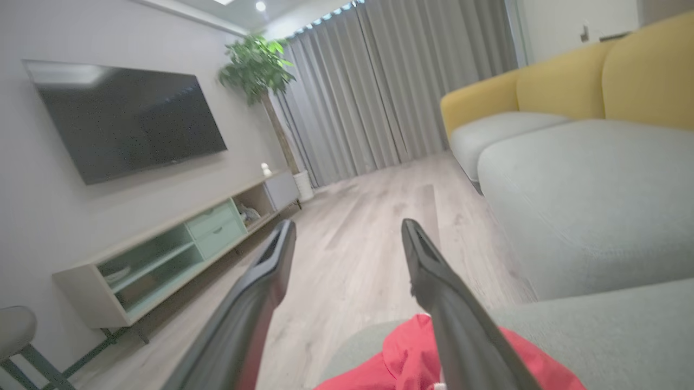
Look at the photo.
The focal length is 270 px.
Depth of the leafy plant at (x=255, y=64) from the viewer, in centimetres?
275.6cm
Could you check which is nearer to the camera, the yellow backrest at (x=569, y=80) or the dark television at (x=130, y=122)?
the yellow backrest
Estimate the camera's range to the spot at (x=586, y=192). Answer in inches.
22.9in
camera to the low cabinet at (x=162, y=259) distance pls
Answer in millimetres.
1544mm
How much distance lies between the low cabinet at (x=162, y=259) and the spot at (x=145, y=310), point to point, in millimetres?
304mm
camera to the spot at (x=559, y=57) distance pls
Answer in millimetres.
1573mm
